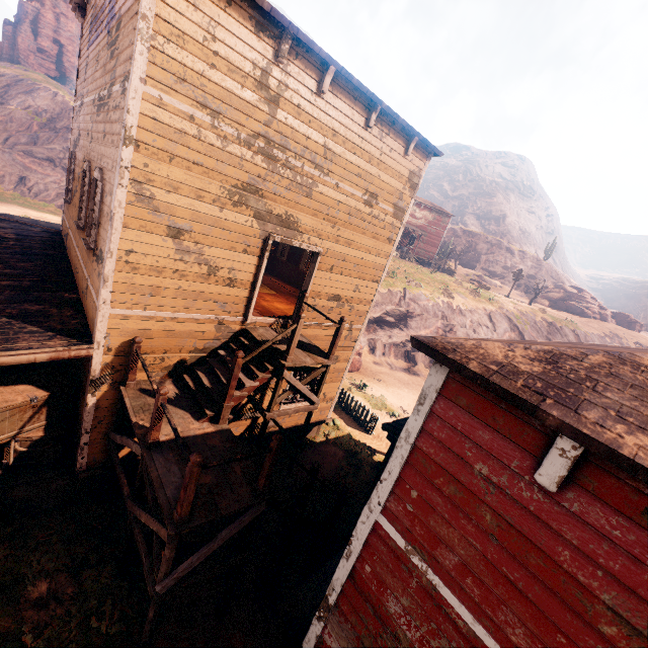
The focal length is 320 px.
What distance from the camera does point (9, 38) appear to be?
184ft

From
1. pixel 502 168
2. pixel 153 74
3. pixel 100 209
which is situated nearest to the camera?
pixel 153 74

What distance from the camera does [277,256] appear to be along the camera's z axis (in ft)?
51.7

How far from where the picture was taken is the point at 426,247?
42.6 meters

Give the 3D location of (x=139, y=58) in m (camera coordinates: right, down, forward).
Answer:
(-2.93, -4.22, 5.14)

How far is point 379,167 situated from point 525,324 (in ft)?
91.3

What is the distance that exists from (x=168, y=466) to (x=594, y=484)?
5673 millimetres

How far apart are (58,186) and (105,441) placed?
4343cm

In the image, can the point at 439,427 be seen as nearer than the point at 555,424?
No

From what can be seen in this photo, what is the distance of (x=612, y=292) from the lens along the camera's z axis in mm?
70750

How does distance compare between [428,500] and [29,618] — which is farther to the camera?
[29,618]

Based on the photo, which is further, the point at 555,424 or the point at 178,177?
the point at 178,177

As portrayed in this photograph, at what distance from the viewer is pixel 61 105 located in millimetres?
42875

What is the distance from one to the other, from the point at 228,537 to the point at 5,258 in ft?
33.7

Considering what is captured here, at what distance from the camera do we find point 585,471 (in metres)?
2.44

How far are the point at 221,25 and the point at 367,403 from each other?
15486mm

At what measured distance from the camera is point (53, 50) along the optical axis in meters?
58.3

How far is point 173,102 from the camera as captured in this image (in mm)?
5656

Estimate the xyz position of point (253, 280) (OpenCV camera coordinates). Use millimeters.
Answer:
(-1771, -1083, 8156)

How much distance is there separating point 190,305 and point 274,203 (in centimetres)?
308

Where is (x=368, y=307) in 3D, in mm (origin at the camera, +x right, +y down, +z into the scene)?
(1563, -593, 11500)

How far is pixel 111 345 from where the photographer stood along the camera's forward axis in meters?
6.72

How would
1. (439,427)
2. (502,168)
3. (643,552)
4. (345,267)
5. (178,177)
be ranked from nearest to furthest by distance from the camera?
(643,552)
(439,427)
(178,177)
(345,267)
(502,168)
